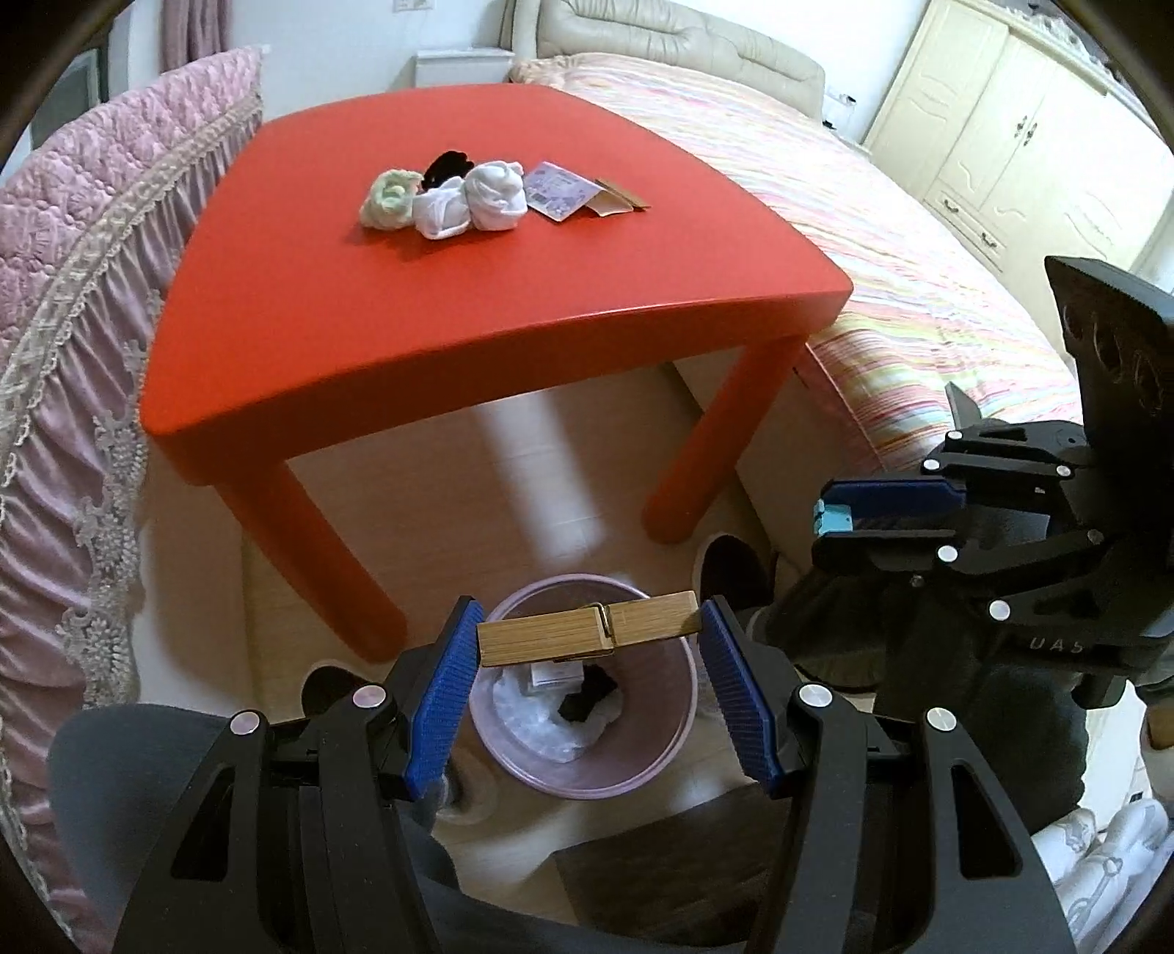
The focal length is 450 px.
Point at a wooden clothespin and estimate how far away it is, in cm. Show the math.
Position in the image: (588, 630)
Edges: (584, 606), (592, 658)
Size in pixels = √((592 − 584)² + (658 − 606)²) = 53 px
True size ≈ 1.4 cm
Depth = focal length × true size ÷ size in pixels = 450 × 1.4 ÷ 53 = 11.9 cm
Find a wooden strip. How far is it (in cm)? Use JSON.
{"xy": [624, 195], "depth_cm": 29.3}
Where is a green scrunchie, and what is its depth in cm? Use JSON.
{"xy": [386, 197], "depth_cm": 20.2}
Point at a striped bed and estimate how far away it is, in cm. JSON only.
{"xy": [918, 257], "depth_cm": 69.5}
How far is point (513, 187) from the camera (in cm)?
21.5
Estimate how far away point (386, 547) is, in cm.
60.7
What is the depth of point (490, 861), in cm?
43.0
